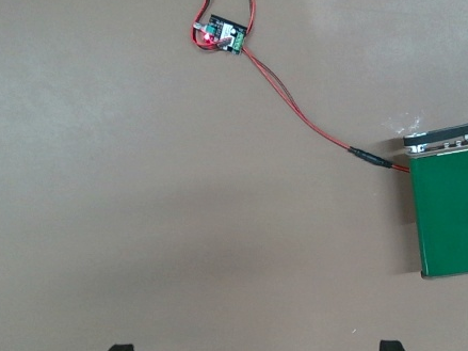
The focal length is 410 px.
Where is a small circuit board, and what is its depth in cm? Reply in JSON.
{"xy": [220, 28], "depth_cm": 51.9}
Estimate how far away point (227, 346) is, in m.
0.63
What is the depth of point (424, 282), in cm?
58.1
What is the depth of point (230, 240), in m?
0.59
